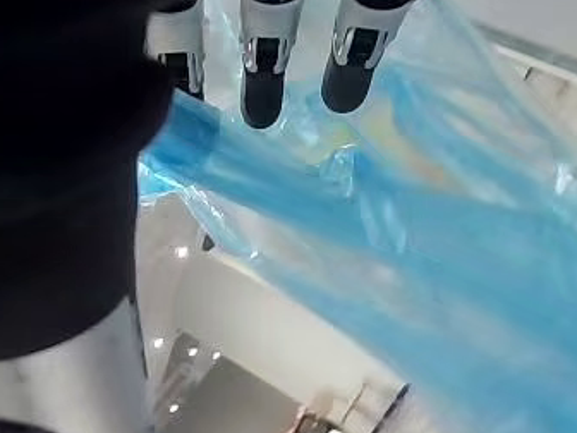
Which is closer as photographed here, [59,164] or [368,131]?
[59,164]

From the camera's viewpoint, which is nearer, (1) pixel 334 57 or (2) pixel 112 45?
(2) pixel 112 45

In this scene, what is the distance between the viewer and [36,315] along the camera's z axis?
0.212 ft

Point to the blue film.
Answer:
(497,306)

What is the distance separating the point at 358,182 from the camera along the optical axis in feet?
0.518

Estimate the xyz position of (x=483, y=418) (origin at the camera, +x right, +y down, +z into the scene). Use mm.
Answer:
(76, 80, 217)

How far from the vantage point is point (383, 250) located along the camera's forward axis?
161mm

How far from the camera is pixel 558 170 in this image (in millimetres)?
169

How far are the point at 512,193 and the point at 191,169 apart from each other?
0.097 m

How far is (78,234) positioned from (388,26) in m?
0.087

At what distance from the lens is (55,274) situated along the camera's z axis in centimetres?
6.2

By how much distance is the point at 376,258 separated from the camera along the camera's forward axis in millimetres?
161

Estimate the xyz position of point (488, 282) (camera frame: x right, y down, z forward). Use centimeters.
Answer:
(5.9, 2.0, 16.7)

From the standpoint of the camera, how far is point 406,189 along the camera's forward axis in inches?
6.39

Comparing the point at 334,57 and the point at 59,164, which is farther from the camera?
the point at 334,57

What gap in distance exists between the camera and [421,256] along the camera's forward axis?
0.163 metres

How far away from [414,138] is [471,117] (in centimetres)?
1.9
